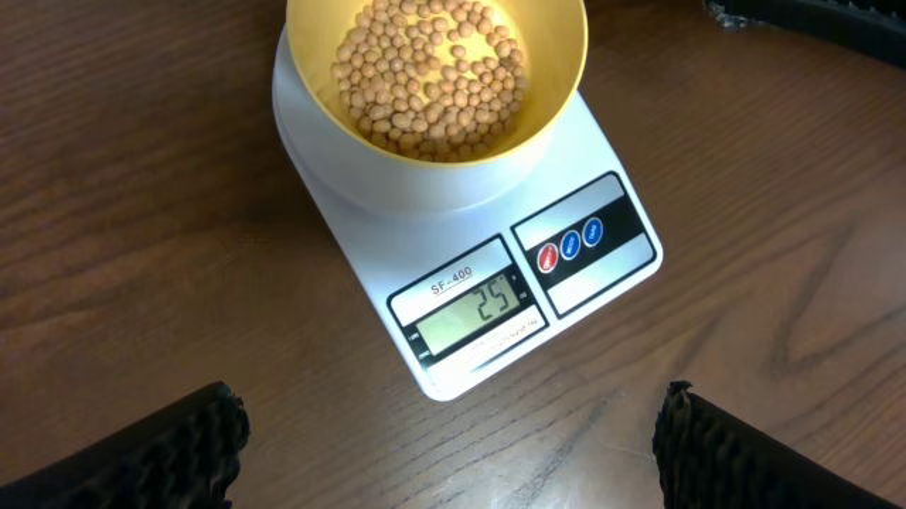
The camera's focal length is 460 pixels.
jaw tips to the white scale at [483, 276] forward along the approach axis - 135 millimetres
wrist frame vert delta from the tool axis to the yellow bowl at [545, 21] - up 76 millimetres
tool tip to the yellow bowl along axis - 163 millimetres
the white scale horizontal offset from tool tip - right 14 millimetres
the yellow bowl left or right of hand - right
